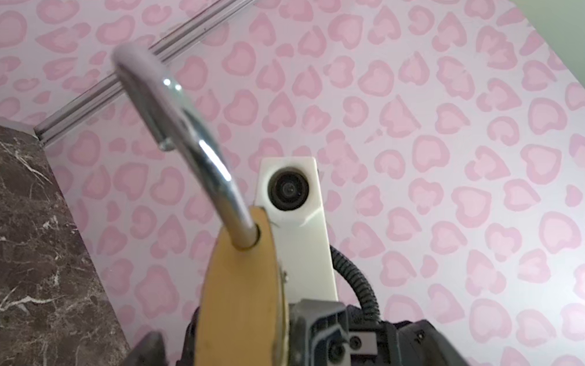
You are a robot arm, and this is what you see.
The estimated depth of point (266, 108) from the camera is 77.4 centimetres.
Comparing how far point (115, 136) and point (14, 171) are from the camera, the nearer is point (14, 171).
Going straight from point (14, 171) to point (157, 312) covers 34.3 centimetres.
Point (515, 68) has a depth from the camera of 74.4 centimetres.
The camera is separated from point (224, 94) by 78.2 centimetres.
